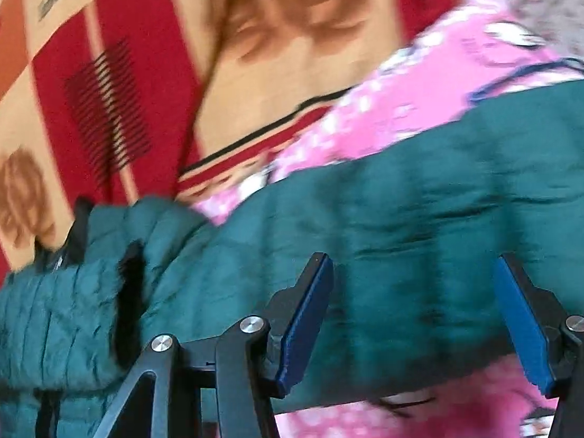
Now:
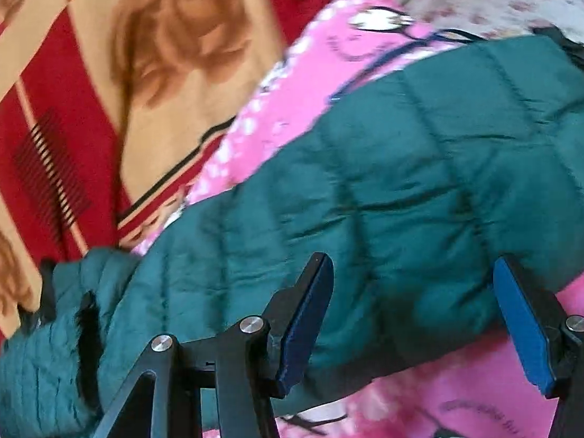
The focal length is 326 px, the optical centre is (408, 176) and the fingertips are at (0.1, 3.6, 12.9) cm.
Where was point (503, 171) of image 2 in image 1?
out of view
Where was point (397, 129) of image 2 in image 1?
[551, 137]
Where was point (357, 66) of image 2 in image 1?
[497, 72]
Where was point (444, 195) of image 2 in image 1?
out of view
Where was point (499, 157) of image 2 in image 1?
out of view
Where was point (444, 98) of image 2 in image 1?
out of view
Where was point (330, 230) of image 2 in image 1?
[480, 215]
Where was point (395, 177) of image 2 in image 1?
[550, 177]
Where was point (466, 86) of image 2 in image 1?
out of view
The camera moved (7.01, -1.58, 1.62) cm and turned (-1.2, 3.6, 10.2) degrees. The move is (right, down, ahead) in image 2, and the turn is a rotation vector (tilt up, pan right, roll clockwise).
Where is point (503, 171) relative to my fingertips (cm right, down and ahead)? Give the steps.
Same point in image 1: out of view, so can't triangulate
Depth ≈ 14.0 cm
Right of the camera = (x - centre x) × depth / focal length = (503 - 408) × 14.0 / 326 = 4.1 cm
Down from the camera = (y - centre y) × depth / focal length = (171 - 176) × 14.0 / 326 = -0.2 cm
From the fingertips = (right, down, depth) - fingertips = (4.1, -0.2, 14.0) - (0.1, 3.6, 12.9) = (4.0, -3.8, 1.1) cm
Between the fingers? no
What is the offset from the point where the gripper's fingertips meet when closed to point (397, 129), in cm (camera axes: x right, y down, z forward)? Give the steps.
Same point in image 1: (551, 137)
Lens distortion: too large to triangulate
Depth ≈ 16.1 cm
Right of the camera = (x - centre x) × depth / focal length = (397 - 408) × 16.1 / 326 = -0.5 cm
Down from the camera = (y - centre y) × depth / focal length = (129 - 176) × 16.1 / 326 = -2.3 cm
From the fingertips = (right, down, depth) - fingertips = (-0.5, -2.3, 16.1) - (0.1, 3.6, 12.9) = (-0.6, -5.9, 3.2) cm
Between the fingers? no
